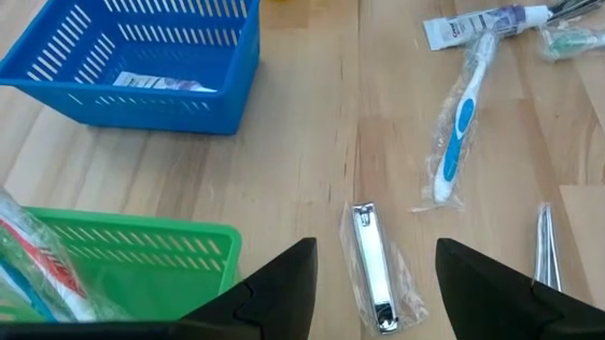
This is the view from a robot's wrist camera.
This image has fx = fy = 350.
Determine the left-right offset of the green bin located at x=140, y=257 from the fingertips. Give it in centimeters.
My estimate is 12.8 cm to the left.

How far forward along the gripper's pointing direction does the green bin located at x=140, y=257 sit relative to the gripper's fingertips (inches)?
I'd say 3.0 in.

